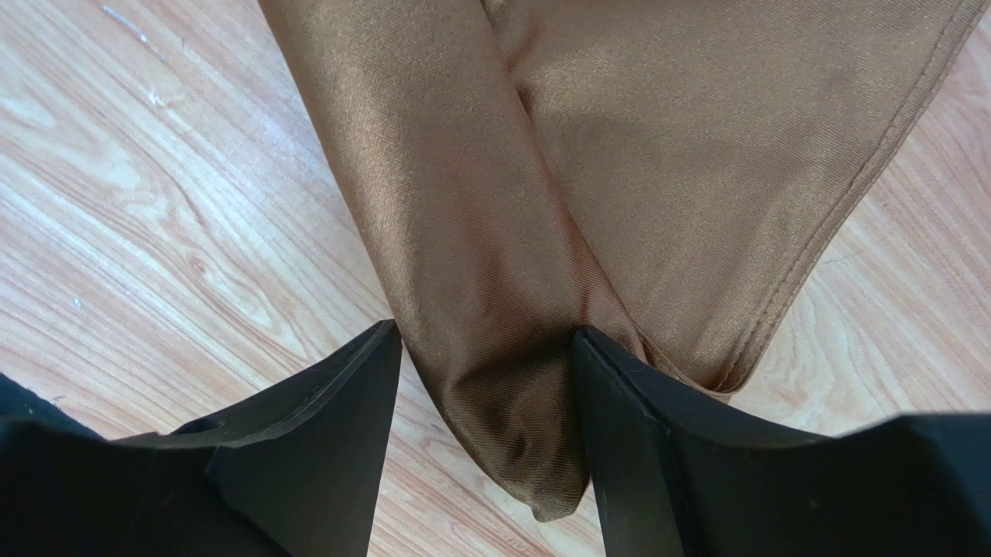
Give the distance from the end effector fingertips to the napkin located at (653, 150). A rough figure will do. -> 0.07 meters
